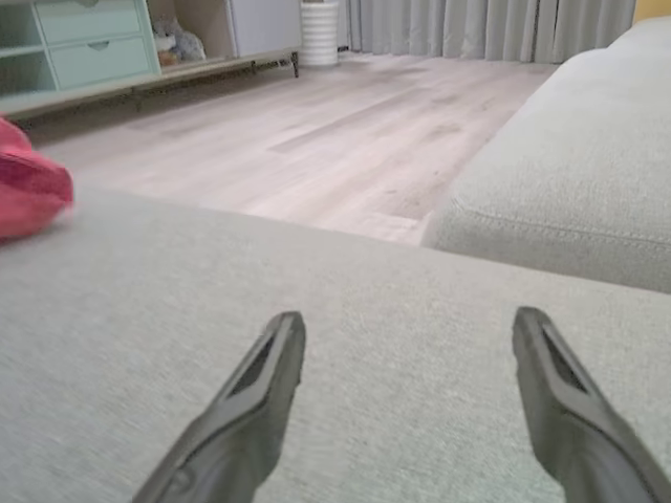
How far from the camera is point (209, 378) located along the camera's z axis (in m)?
0.21

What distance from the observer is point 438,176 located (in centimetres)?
151.8

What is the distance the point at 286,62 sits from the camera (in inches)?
130.85

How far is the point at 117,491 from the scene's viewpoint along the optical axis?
6.53 inches

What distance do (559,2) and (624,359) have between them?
11.436 ft

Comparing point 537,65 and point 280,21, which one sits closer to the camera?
point 280,21

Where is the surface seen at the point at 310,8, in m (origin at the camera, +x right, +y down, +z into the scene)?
(-0.133, -1.401, 3.118)

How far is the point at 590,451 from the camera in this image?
0.07 m

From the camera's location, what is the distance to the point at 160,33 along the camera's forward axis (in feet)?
8.35

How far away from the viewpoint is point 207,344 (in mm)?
233

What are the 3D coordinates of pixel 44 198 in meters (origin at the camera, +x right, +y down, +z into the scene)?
(-0.194, -0.035, 0.375)

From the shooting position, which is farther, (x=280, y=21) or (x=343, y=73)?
(x=343, y=73)

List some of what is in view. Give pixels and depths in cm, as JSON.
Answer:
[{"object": "floor", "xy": [317, 139], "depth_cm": 191.0}, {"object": "cabinet", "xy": [98, 33], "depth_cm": 208.3}]

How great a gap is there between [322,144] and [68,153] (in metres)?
0.89

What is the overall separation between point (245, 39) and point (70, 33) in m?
0.88

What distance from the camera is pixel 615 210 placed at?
43.2cm

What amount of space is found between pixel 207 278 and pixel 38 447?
125 mm

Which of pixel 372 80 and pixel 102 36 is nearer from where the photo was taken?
pixel 102 36
